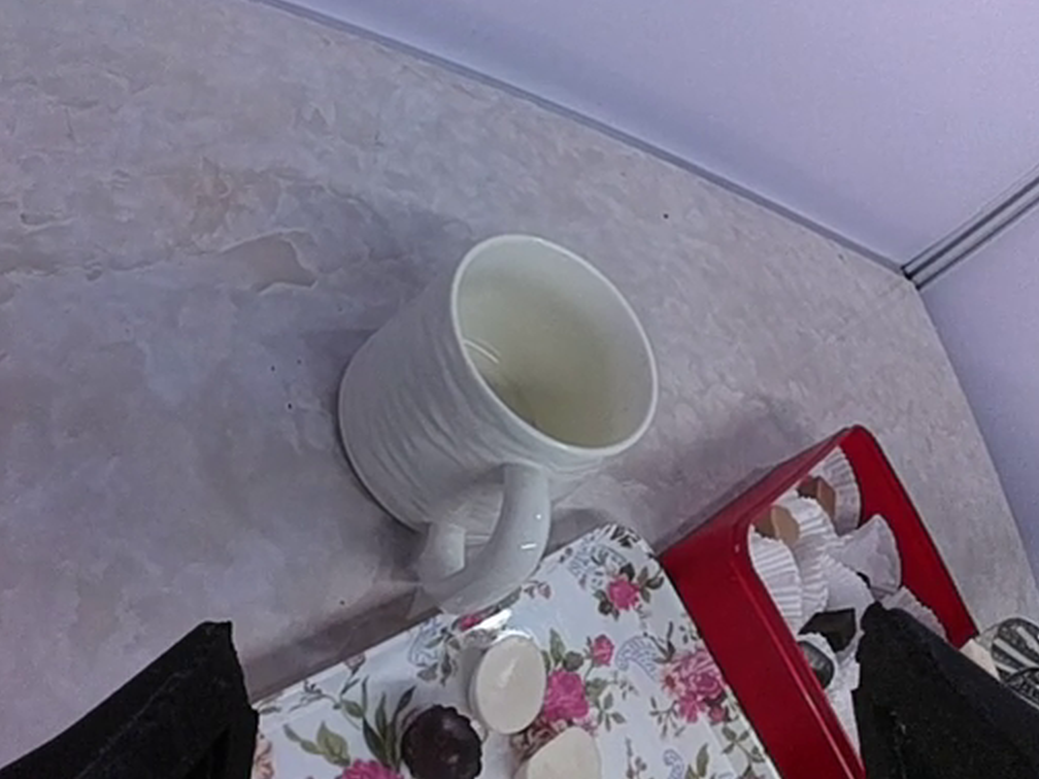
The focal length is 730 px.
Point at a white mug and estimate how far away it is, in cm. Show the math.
Location: (495, 347)
Edges: (389, 509), (625, 303)
Size in pixels = √((625 - 389)² + (509 - 303)²) = 313 px
Real size ≈ 12.1 cm
Distance from the camera = focal length × real size / size in pixels = 730 × 12.1 / 313 = 28.2 cm
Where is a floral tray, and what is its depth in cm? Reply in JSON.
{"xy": [633, 674], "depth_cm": 28.8}
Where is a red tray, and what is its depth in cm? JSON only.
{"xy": [739, 623], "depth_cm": 29.1}
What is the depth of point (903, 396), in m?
0.632
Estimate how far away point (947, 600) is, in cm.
39.0
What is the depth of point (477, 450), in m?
0.231
